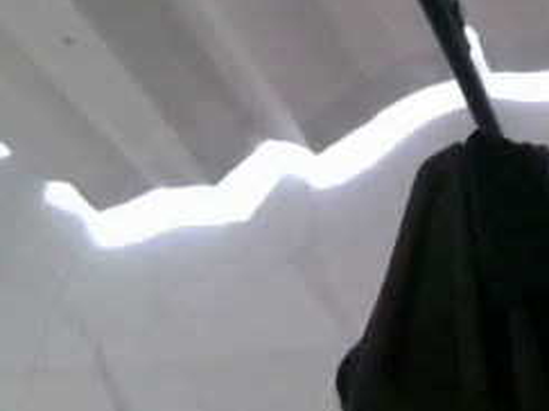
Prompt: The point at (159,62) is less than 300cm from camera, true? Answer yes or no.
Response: yes

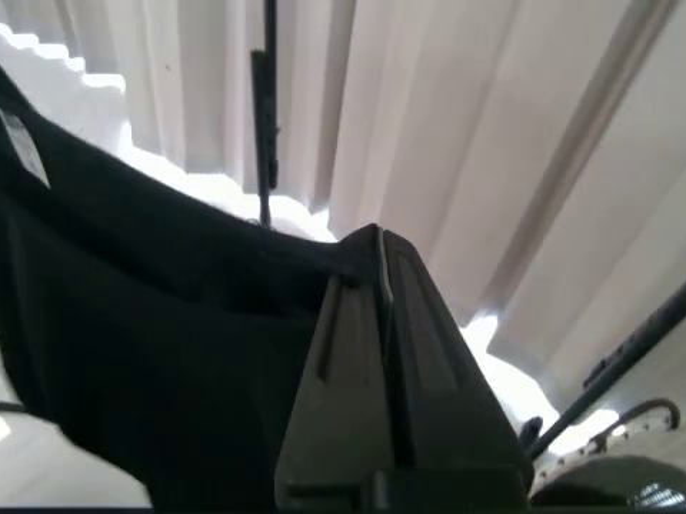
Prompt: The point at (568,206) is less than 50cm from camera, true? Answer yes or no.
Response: no

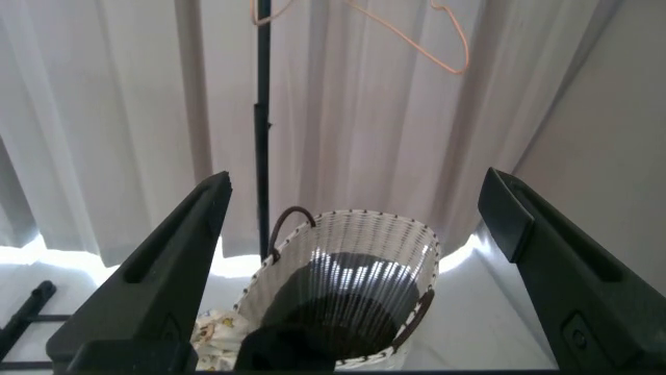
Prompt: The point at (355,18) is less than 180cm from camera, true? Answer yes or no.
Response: yes

